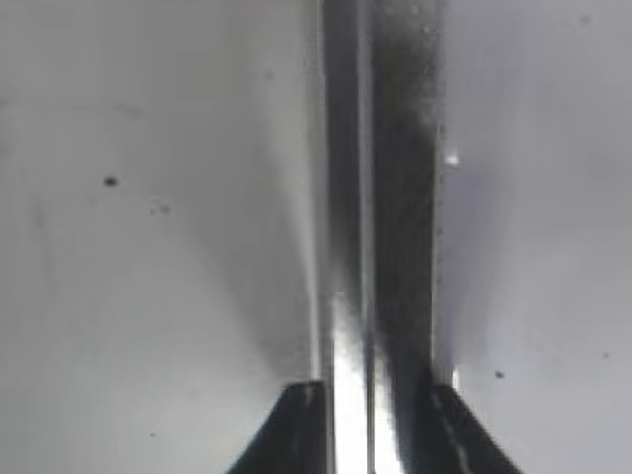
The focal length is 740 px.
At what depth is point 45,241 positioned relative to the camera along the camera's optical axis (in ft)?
0.371

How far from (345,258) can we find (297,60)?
0.029m

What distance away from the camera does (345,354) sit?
0.112 metres

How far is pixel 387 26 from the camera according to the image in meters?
0.096

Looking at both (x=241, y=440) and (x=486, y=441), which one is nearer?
(x=486, y=441)

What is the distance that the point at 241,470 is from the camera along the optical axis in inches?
3.57

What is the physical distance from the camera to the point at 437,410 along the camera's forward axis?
0.106m

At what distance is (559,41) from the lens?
97mm

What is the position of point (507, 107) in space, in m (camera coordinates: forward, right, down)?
(0.099, 0.026, -0.017)

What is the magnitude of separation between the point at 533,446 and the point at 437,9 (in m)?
0.071

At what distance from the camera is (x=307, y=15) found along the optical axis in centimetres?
9.4

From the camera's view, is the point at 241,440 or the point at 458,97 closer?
the point at 458,97

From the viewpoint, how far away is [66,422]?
0.120 m

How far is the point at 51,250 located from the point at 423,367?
0.059 metres

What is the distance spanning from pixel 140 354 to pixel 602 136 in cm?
7.5

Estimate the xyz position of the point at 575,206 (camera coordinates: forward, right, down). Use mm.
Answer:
(104, 37, -4)

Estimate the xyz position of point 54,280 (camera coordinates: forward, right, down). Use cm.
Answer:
(11.5, -4.0, 0.7)

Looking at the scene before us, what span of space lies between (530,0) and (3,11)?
0.228 ft

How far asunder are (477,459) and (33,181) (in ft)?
0.240

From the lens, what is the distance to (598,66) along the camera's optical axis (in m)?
0.098
